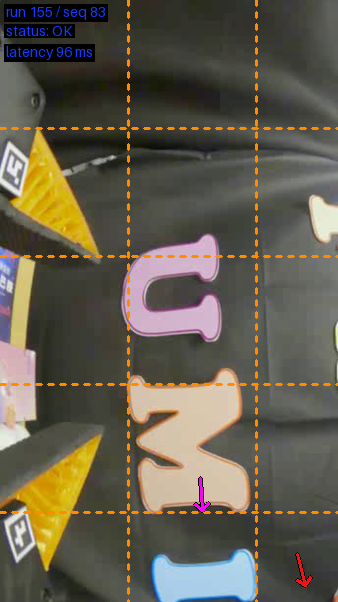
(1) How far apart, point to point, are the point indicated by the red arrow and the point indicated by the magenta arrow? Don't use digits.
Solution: Forty-three centimetres
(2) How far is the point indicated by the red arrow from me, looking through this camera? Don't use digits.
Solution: Fifty-four centimetres
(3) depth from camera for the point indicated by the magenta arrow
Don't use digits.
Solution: Sixty-seven centimetres
